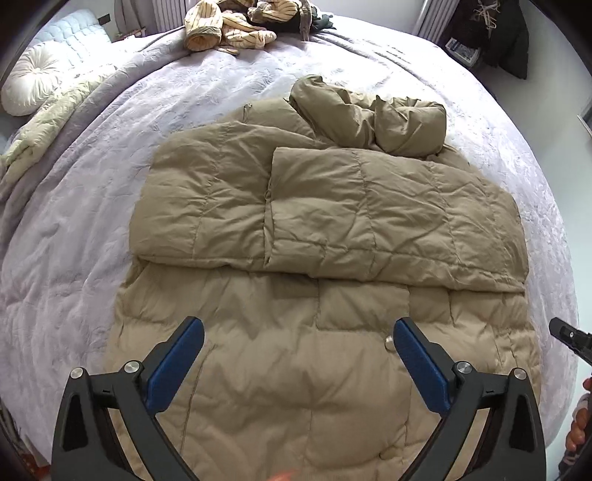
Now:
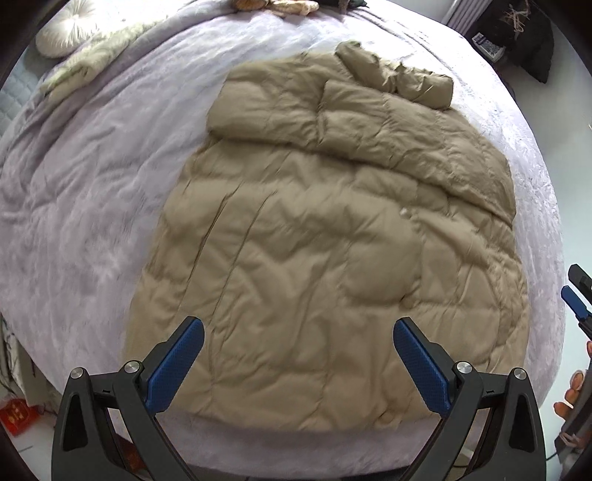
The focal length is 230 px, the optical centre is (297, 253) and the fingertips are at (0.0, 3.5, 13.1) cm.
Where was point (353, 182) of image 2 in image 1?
[317, 317]
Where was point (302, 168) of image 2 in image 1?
[247, 303]
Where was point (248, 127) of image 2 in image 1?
[172, 248]
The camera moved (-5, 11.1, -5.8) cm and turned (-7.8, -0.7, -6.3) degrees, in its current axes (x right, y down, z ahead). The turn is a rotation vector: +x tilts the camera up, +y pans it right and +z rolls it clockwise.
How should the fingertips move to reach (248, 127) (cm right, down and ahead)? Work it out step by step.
Same point in image 1: (172, 248)
Lens distortion: too large to triangulate
Depth by eye ≈ 24.5 cm
Right of the camera ≈ -6.0 cm
Down from the camera ≈ -15.4 cm
From the fingertips = (right, down, depth) − fingertips = (-6.0, -15.4, 24.5) − (0.0, 3.5, 13.1) = (-6.0, -18.9, 11.4) cm
Between the fingers? no
